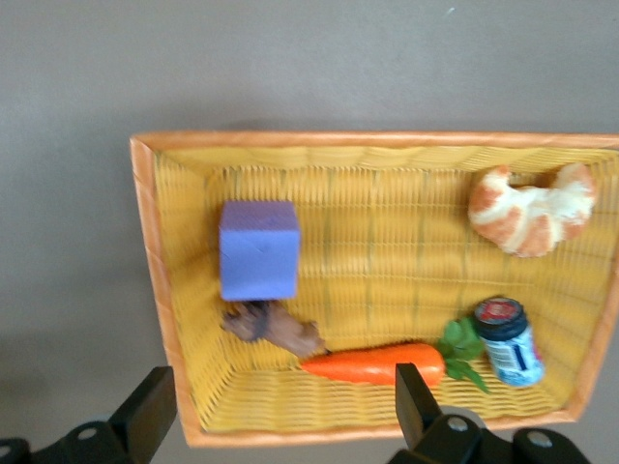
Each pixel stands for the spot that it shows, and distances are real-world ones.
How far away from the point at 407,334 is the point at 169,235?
0.263 m

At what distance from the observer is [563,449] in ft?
0.303

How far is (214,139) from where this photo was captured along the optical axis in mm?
253

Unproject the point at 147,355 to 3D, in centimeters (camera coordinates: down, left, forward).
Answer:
(12.5, 16.9, 38.3)

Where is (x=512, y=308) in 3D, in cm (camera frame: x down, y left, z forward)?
(7.4, -19.6, 36.4)

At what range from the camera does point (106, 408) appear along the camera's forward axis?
0.399 m

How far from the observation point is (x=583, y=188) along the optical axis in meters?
0.303

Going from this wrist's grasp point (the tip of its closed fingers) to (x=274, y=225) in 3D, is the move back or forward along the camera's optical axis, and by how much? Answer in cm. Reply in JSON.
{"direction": "forward", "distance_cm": 12.2}

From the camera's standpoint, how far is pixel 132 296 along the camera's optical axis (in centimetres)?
36.2

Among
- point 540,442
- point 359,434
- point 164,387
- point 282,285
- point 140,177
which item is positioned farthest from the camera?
point 359,434

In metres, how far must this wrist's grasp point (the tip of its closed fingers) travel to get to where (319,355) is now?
0.241

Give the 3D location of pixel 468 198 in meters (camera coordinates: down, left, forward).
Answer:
(-0.033, -0.147, 0.350)

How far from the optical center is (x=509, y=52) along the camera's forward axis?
0.316 m

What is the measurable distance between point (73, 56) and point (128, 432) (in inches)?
11.99

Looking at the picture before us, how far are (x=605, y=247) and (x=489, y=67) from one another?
189 mm

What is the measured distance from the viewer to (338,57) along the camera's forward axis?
1.013 feet

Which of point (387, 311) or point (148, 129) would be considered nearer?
point (148, 129)

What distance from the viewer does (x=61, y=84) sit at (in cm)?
30.1

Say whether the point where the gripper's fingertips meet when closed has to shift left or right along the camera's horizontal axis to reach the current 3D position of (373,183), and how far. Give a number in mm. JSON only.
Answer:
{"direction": "right", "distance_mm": 67}

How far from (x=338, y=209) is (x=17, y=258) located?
0.983 ft

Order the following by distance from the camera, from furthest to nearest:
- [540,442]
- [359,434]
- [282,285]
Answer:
[359,434] > [282,285] > [540,442]

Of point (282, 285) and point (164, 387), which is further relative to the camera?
point (282, 285)

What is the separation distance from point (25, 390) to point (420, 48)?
1.661 ft

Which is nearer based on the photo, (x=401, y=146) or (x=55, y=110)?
(x=401, y=146)

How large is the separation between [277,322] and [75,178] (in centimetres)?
21.6

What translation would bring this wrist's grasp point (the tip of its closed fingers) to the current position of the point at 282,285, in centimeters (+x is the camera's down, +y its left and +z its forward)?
(-1.8, 1.2, 13.5)

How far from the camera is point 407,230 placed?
14.16 inches
